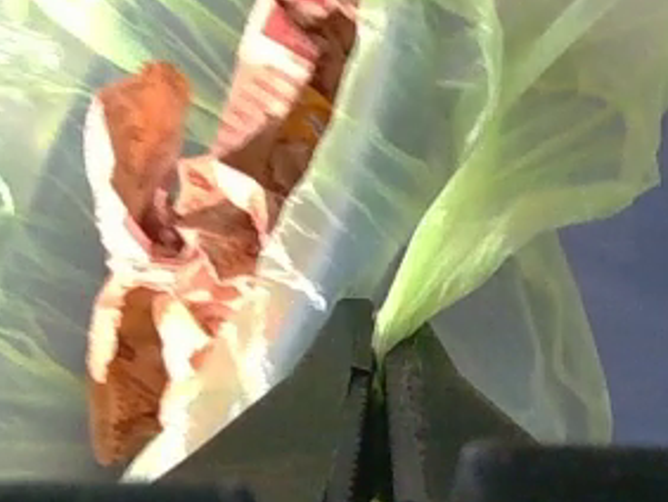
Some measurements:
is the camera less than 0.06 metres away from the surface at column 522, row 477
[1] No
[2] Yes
2
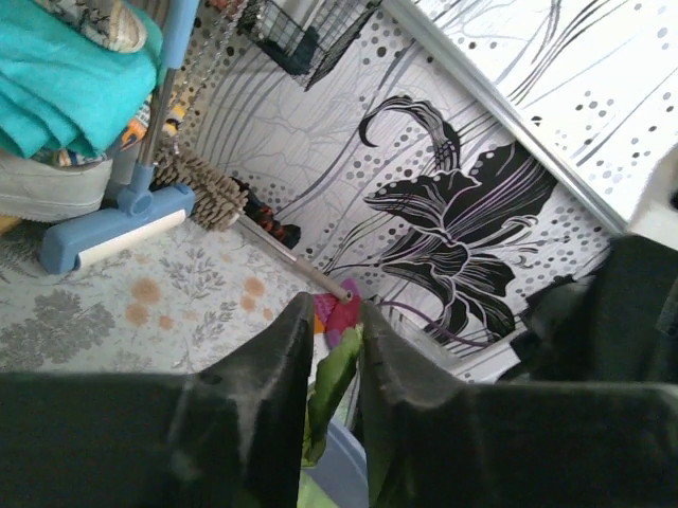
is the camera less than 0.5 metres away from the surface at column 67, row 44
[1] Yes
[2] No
1
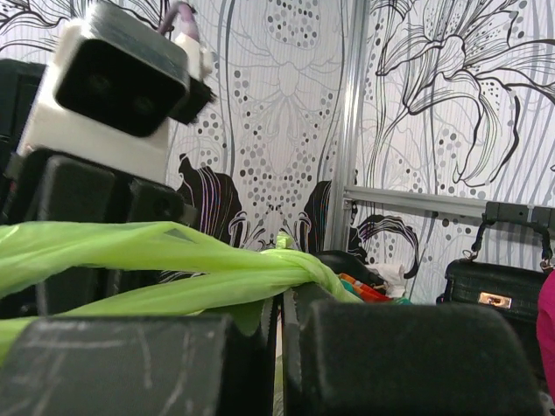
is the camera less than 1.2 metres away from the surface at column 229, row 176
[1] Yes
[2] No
1
